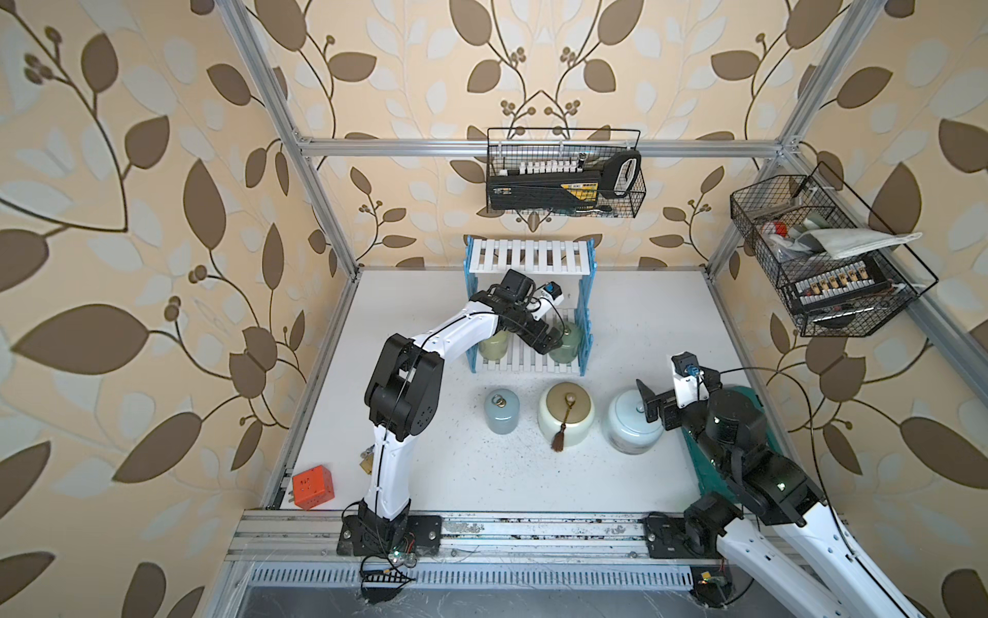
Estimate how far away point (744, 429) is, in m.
0.50
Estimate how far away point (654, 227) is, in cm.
113.4
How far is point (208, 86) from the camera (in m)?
0.70
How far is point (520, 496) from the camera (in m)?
0.81
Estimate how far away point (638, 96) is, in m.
0.86
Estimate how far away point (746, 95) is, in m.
0.85
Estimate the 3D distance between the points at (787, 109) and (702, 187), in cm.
23.4
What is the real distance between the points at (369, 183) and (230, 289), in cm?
44.6
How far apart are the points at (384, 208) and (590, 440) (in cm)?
84.0
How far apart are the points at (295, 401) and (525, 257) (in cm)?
75.0
